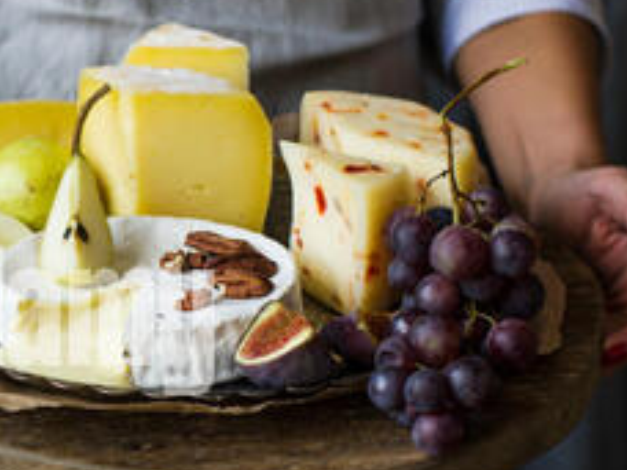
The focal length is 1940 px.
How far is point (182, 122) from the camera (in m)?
0.78
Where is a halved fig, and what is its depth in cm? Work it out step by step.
Position in the image: (284, 350)
Edge pixels: (243, 336), (336, 369)
Apparent size = sqrt((336 - 243)^2 + (369 - 336)^2) = 99 px
Actual size ≈ 3.5 cm
Distance from the camera = focal length * actual size / apparent size = 1940 * 3.5 / 99 = 68.6 cm
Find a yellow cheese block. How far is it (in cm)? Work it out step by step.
Position in the image: (177, 144)
Edge pixels: (81, 100), (270, 185)
Apparent size = sqrt((270 - 81)^2 + (185 - 100)^2) = 207 px
Actual size ≈ 8.4 cm
Distance from the camera = focal length * actual size / apparent size = 1940 * 8.4 / 207 = 78.7 cm
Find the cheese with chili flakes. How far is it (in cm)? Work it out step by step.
Position in the image: (391, 138)
Edge pixels: (303, 103), (482, 174)
Apparent size = sqrt((482 - 303)^2 + (174 - 103)^2) = 193 px
Actual size ≈ 7.9 cm
Distance from the camera = focal length * actual size / apparent size = 1940 * 7.9 / 193 = 79.4 cm
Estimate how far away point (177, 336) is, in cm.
68.9
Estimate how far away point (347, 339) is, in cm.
70.8
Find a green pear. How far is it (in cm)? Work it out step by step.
Position in the image: (78, 221)
Edge pixels: (72, 284), (97, 92)
Apparent size = sqrt((97 - 72)^2 + (284 - 92)^2) = 194 px
Actual size ≈ 7.2 cm
Distance from the camera = focal length * actual size / apparent size = 1940 * 7.2 / 194 = 72.0 cm
